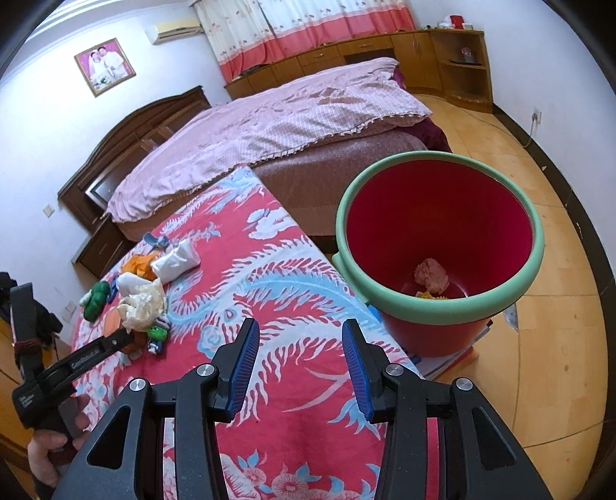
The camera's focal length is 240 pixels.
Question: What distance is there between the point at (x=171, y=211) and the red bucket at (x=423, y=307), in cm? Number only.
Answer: 114.1

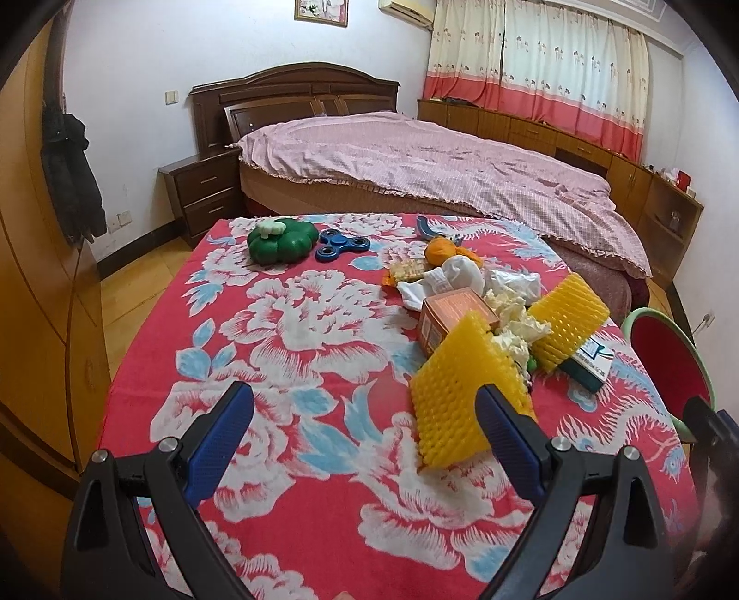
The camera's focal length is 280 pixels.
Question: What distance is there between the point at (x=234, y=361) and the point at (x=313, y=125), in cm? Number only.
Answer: 177.8

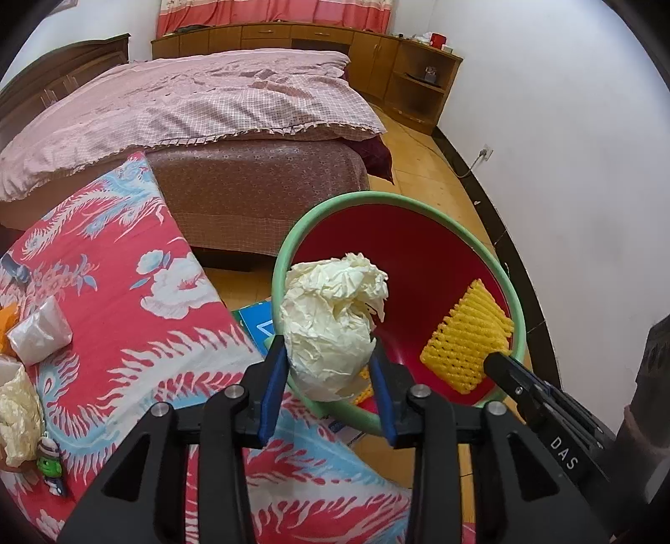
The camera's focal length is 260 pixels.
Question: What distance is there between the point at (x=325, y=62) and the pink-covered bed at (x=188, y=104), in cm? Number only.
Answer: 85.2

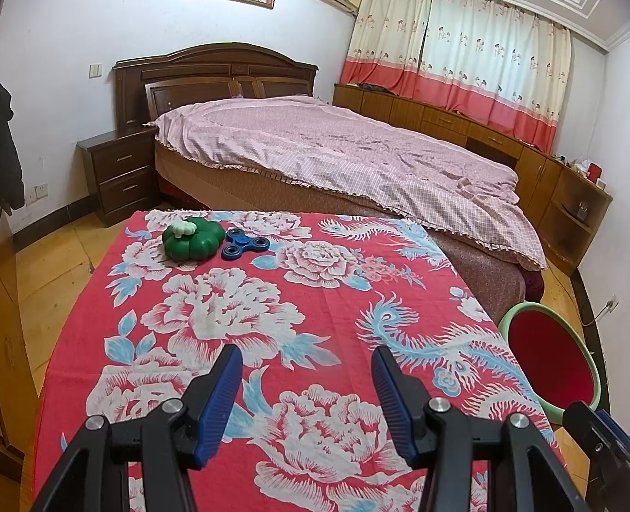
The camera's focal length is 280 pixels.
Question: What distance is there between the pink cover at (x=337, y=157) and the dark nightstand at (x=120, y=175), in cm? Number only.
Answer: 121.6

